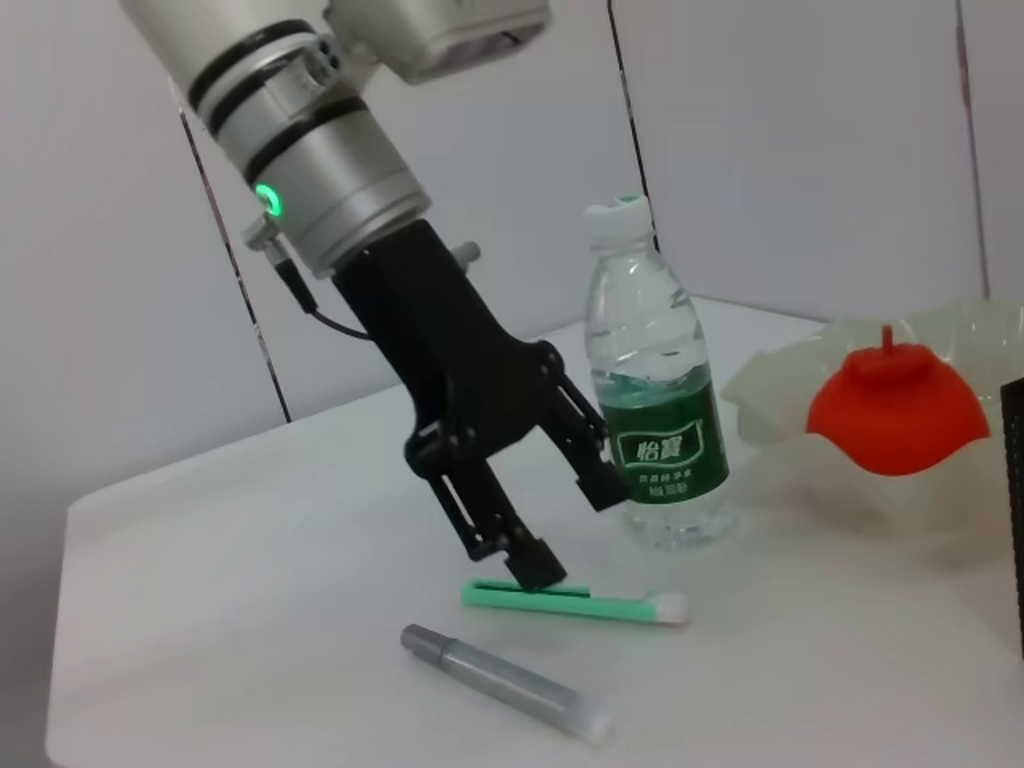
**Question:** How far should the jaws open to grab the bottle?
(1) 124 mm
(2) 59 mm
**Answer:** 2

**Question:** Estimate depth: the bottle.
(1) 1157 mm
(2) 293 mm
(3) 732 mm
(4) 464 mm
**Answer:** 4

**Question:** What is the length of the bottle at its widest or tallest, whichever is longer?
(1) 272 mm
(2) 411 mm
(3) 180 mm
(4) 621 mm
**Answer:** 3

